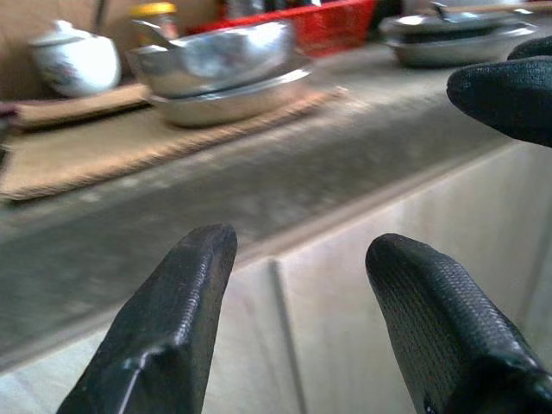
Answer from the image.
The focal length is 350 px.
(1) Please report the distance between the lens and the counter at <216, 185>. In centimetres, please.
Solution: 26.0 cm
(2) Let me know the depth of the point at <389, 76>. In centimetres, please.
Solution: 40.9 cm
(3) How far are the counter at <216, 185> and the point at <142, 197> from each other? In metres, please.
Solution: 0.052 m
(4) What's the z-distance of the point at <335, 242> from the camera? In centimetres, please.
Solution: 34.9 cm
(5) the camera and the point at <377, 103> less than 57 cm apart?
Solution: yes
